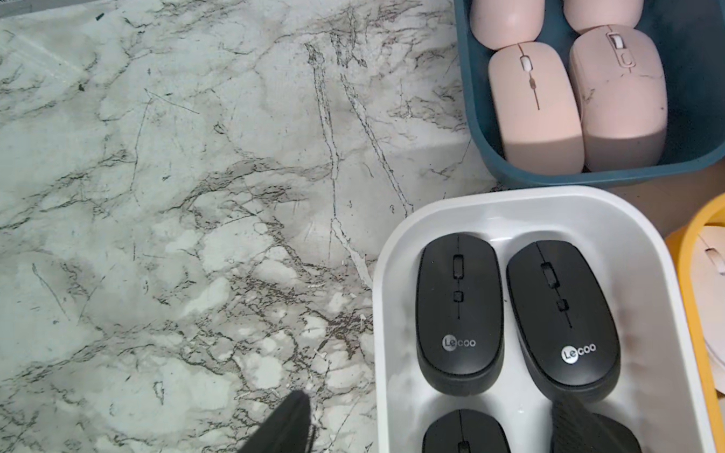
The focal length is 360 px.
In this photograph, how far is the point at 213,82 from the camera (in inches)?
12.99

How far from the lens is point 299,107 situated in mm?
304

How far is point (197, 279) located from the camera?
0.30 meters

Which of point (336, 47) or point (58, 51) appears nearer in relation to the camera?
point (336, 47)

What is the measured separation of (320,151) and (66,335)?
234mm

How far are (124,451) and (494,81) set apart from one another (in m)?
0.36

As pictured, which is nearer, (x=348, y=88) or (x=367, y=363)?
(x=367, y=363)

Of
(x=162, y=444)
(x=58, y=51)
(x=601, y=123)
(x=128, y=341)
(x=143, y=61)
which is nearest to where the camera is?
(x=601, y=123)

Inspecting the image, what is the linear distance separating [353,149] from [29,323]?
0.28 metres

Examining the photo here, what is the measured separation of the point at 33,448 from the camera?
1.033 feet

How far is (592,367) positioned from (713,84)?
0.17m

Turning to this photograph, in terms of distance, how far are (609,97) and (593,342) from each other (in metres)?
0.14

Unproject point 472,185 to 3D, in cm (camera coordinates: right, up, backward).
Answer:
(8.2, 2.8, -25.6)

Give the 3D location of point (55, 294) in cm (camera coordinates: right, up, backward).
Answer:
(-23.6, -4.8, -33.3)

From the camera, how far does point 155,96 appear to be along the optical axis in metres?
0.34

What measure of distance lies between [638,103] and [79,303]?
428 mm

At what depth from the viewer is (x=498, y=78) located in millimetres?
237

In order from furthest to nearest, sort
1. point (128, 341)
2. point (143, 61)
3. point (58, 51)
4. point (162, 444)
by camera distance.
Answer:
point (58, 51), point (143, 61), point (128, 341), point (162, 444)

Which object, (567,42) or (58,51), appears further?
(58,51)

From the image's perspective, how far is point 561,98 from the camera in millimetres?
221

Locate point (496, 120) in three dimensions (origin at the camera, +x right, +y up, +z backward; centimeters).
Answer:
(10.1, 7.3, -25.2)

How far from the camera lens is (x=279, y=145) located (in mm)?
303

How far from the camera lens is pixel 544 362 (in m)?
0.20
